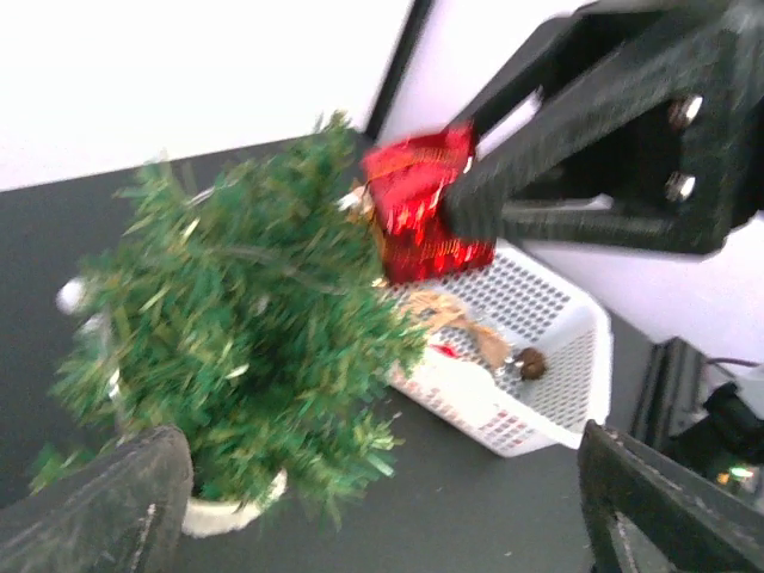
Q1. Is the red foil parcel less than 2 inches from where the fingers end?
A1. No.

